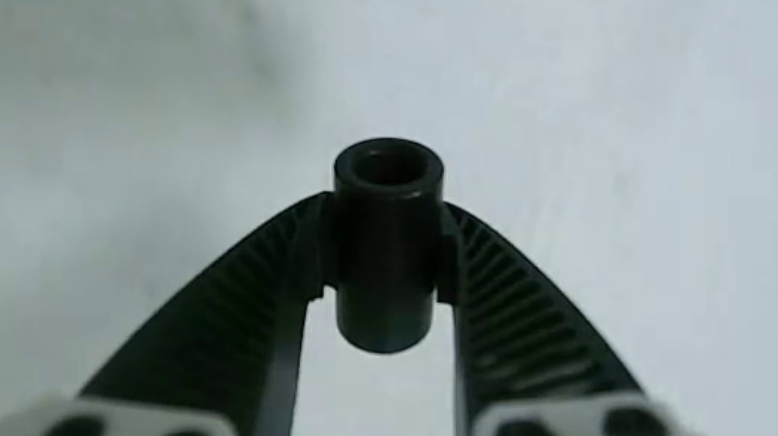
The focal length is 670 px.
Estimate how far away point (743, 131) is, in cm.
20.1
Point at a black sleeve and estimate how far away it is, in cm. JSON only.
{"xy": [388, 243], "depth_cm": 12.1}
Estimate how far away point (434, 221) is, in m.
0.124
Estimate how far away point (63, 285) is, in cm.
16.5
